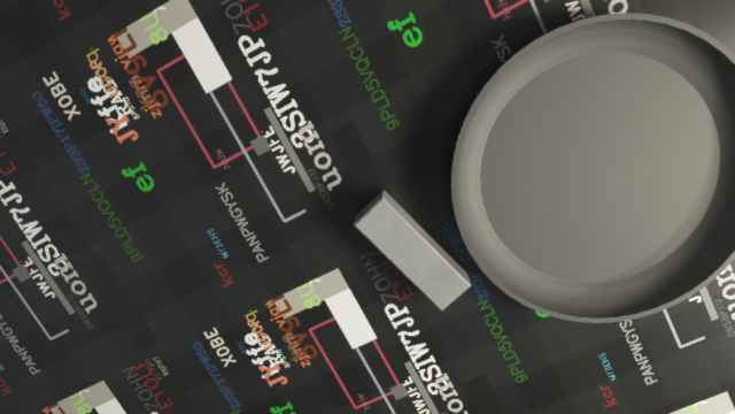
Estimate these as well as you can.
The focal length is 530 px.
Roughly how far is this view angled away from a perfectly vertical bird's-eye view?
14 degrees

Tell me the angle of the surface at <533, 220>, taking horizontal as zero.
0 degrees

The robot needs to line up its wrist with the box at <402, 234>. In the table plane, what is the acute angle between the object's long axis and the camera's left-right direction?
45 degrees

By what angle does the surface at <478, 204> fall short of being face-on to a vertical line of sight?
25 degrees

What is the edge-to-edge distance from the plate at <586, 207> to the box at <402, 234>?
0.01 m

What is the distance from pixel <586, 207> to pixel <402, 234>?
0.10 m

